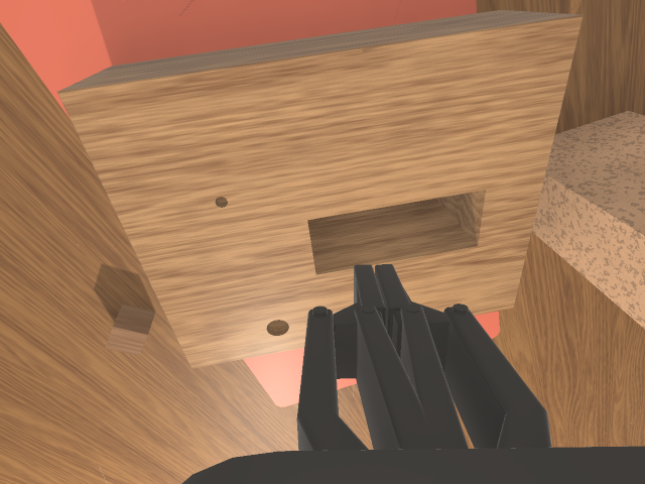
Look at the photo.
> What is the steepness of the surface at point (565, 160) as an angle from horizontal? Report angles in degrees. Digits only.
90
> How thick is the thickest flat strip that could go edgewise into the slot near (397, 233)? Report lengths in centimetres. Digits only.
4
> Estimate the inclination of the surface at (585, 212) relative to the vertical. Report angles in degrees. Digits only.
0
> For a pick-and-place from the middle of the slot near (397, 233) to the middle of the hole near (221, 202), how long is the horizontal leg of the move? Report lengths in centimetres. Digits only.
9
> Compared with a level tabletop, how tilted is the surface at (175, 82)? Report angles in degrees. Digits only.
0
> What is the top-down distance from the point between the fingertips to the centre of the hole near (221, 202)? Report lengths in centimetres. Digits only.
7
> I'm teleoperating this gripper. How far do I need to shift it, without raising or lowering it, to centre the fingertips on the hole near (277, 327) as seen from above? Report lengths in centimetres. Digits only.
8
